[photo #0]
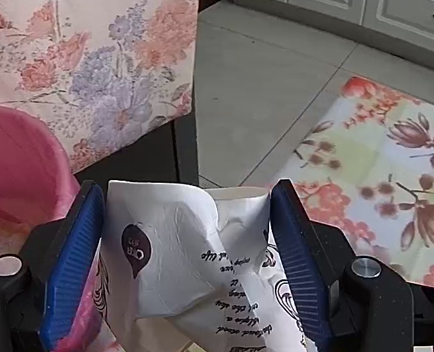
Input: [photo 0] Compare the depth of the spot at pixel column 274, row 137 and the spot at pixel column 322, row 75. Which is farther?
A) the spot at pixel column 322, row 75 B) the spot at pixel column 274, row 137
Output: A)
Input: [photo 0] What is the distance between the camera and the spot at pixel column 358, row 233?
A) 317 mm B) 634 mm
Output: A)
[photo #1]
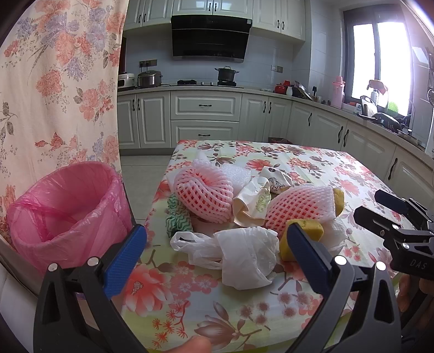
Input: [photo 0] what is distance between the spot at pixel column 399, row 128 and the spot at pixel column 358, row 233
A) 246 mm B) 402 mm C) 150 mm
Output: C)
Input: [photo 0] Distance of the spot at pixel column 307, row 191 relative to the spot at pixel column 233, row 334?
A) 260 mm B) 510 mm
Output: A)
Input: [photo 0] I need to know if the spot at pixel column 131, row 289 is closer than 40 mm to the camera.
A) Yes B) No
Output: B)
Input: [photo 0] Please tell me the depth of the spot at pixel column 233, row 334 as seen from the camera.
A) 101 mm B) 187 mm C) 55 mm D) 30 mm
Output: A)
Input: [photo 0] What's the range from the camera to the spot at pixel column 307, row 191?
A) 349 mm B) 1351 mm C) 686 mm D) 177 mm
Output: A)
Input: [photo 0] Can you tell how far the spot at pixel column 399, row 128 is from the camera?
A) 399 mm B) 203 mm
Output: A)
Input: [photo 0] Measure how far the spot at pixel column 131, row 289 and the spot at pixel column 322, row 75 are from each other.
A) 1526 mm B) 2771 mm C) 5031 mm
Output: A)
